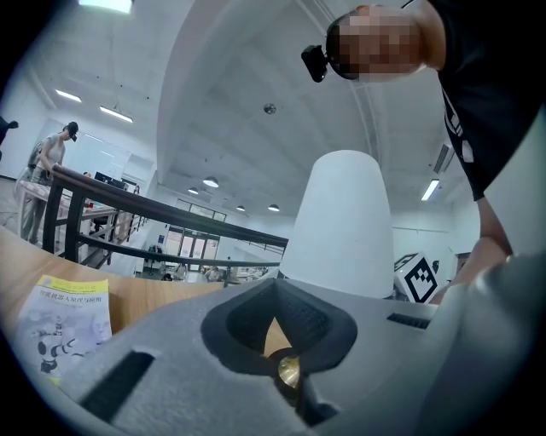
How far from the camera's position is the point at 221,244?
317.27 inches

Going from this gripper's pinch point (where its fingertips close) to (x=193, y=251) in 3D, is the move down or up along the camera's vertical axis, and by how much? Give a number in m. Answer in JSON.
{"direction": "down", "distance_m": 2.293}

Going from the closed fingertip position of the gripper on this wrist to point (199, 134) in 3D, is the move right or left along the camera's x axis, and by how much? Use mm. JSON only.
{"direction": "left", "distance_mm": 2494}

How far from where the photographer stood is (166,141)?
3.67m

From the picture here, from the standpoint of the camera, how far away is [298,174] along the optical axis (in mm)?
5011

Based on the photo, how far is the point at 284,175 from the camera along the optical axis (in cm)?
536.7

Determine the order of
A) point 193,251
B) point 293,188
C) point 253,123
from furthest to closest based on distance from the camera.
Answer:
point 193,251, point 293,188, point 253,123

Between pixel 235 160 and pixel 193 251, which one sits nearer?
pixel 235 160

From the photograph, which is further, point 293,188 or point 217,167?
point 293,188

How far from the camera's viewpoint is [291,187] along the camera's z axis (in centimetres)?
631.9

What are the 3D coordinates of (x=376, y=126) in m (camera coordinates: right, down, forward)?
(2.057, -1.789, 1.823)

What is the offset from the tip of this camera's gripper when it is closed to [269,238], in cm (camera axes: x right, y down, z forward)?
(-3.7, 12.2, 86.8)

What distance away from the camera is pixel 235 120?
116.88 inches

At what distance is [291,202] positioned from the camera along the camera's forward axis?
22.722 feet

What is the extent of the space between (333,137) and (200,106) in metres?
3.59

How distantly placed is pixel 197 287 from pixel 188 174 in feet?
27.13

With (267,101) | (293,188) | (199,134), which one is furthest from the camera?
(293,188)

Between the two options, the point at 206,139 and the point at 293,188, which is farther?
the point at 293,188

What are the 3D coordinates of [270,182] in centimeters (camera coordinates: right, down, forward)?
(-10.2, -164.1, 614.0)

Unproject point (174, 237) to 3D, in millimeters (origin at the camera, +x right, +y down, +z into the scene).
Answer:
(-6058, 1296, 6744)

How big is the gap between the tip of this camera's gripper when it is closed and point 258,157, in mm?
4916

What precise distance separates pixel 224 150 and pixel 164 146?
8.599ft

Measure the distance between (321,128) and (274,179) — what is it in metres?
3.37

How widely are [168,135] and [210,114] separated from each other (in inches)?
83.67

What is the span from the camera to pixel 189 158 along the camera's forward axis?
496.4 cm

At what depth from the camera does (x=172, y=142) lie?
3.79 metres

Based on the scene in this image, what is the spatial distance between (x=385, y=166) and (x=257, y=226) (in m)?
6.87
